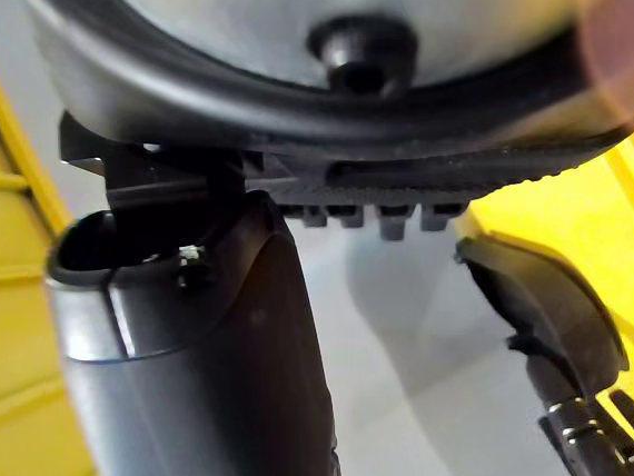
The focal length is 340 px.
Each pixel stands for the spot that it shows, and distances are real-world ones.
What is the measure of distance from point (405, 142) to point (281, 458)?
0.067 m

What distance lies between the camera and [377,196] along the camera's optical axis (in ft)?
0.274

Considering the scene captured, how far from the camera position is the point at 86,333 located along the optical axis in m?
0.052

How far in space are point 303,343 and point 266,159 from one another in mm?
40

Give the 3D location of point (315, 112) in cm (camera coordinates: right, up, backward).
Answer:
(0.0, 2.1, -5.8)

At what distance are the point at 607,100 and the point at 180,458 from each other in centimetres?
9.8

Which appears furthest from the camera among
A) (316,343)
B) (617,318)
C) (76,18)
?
(617,318)

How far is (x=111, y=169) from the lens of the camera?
0.067 metres

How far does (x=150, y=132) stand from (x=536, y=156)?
0.077 m

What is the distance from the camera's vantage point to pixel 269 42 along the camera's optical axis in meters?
0.054

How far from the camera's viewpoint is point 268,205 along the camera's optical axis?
0.239 feet

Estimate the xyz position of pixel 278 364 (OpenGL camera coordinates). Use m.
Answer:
(-0.008, -0.025, -0.066)

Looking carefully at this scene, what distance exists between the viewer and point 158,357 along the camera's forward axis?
53 millimetres

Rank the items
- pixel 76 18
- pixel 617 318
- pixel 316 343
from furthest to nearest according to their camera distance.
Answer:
pixel 617 318 > pixel 316 343 > pixel 76 18

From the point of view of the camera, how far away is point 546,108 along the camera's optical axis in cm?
5.7

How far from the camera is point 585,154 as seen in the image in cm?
6.9

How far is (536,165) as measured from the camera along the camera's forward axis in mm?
70

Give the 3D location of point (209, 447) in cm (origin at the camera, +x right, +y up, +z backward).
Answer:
(-1.8, -3.6, -5.8)

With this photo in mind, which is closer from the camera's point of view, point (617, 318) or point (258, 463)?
point (258, 463)

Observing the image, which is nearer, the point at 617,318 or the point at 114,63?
the point at 114,63

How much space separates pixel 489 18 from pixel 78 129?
7.8 cm

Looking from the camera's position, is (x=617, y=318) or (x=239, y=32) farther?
(x=617, y=318)

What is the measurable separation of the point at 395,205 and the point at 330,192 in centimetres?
1.9
